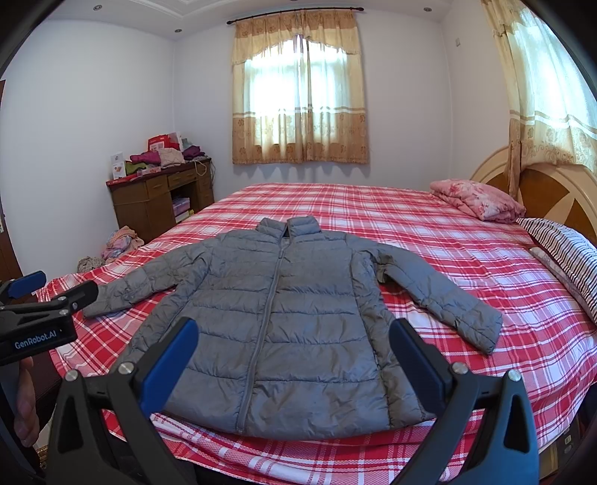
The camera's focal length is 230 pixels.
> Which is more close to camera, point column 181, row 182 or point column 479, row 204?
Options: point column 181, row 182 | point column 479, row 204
point column 479, row 204
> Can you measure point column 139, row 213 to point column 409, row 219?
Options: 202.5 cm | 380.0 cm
202.5 cm
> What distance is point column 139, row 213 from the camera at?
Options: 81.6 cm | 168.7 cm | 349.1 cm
168.7 cm
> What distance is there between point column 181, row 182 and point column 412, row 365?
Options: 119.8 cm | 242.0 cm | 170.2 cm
242.0 cm
